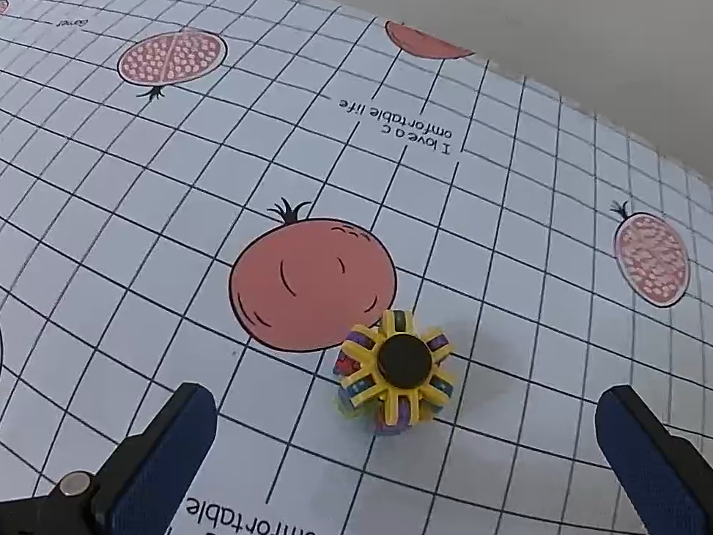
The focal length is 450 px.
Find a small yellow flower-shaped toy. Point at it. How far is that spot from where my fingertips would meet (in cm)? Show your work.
Where the fingertips would meet: at (401, 378), depth ≈ 13.1 cm
Small yellow flower-shaped toy: at (387, 366), depth ≈ 13.4 cm
Ahead = object depth - fingertip depth = 13.4 - 13.1 = 0.3 cm
Right of the fingertips ≈ -0.4 cm
Down from the fingertips ≈ -0.3 cm
Distance = √(ahead² + right² + down²) = √(0.3² + (-0.4)² + (-0.3)²) = 0.6 cm
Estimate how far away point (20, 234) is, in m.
0.159
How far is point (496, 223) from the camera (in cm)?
22.6
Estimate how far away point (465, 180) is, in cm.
23.5
